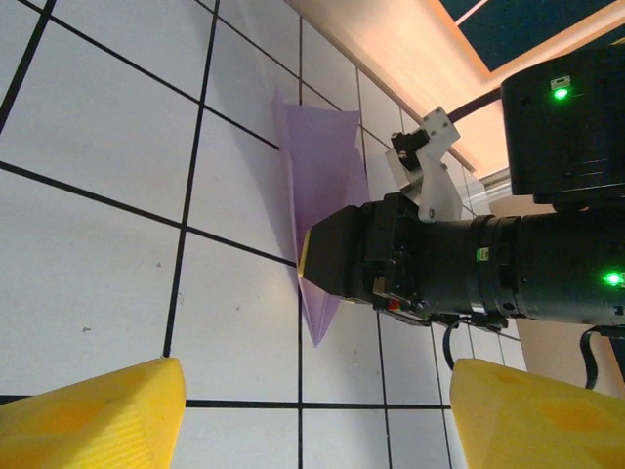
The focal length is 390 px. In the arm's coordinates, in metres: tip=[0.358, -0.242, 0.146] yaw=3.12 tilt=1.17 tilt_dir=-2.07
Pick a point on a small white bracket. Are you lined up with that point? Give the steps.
Small white bracket: pixel (427, 160)
Going straight down, the gripper lands at: (98, 406)
Offset right in the picture ≈ 0.122 m
Offset up in the picture ≈ 0.149 m
Picture right, in the arm's axes = (cos(yaw), sin(yaw)) = (cos(3.12), sin(3.12)) = (-1.000, 0.022)
Picture up, in the arm's axes = (-sin(yaw), cos(yaw)) = (-0.022, -1.000)
Move = offset right × picture right + offset up × picture up = 0.122 × (-1.000, 0.022) + 0.149 × (-0.022, -1.000) = (-0.125, -0.146) m
Goal = tip + move = (0.358, -0.242) + (-0.125, -0.146) = (0.233, -0.388) m
Length of the move = √((-0.125)² + (-0.146)²) = 0.192 m
Lined up (within 0.02 m)? 0.192 ≥ 0.02, so no
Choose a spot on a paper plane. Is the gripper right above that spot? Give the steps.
Paper plane: pixel (316, 166)
Going straight down, the gripper lands at: (98, 406)
Offset right in the picture ≈ 0.137 m
Offset up in the picture ≈ 0.213 m
Picture right, in the arm's axes = (cos(yaw), sin(yaw)) = (cos(3.12), sin(3.12)) = (-1.000, 0.022)
Picture up, in the arm's axes = (-sin(yaw), cos(yaw)) = (-0.022, -1.000)
Move = offset right × picture right + offset up × picture up = 0.137 × (-1.000, 0.022) + 0.213 × (-0.022, -1.000) = (-0.142, -0.210) m
Goal = tip + move = (0.358, -0.242) + (-0.142, -0.210) = (0.216, -0.452) m
Length of the move = √((-0.142)² + (-0.210)²) = 0.254 m
Lined up (within 0.02 m)? 0.254 ≥ 0.02, so no
